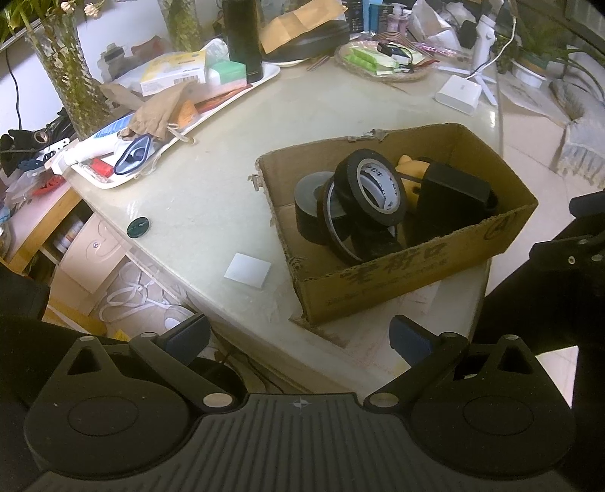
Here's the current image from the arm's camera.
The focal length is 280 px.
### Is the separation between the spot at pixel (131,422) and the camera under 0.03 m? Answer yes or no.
no

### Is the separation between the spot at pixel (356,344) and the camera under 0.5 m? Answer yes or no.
yes

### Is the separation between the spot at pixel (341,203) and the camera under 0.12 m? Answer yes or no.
no

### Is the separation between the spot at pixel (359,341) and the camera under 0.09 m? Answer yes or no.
no

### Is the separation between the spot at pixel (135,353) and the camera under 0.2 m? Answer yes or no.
yes

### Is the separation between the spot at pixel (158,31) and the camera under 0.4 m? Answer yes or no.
no

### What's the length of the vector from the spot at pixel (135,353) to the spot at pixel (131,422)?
approximately 0.038 m

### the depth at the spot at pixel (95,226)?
approximately 0.620 m

